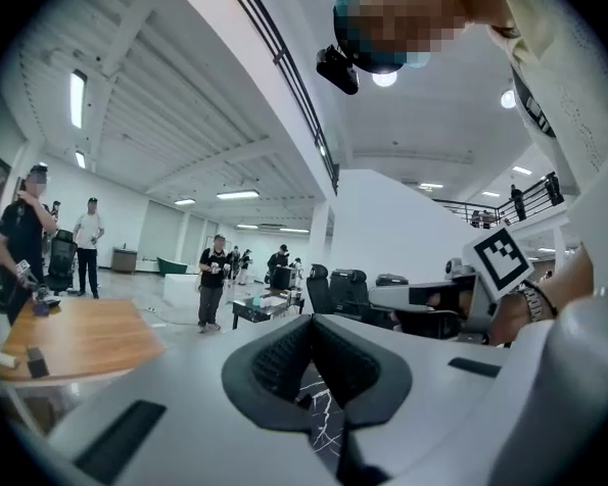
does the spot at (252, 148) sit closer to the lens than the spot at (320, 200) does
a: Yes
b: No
a: Yes
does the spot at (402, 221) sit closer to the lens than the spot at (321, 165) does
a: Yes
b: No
b: No
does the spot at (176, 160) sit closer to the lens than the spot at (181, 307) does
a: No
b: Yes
b: Yes
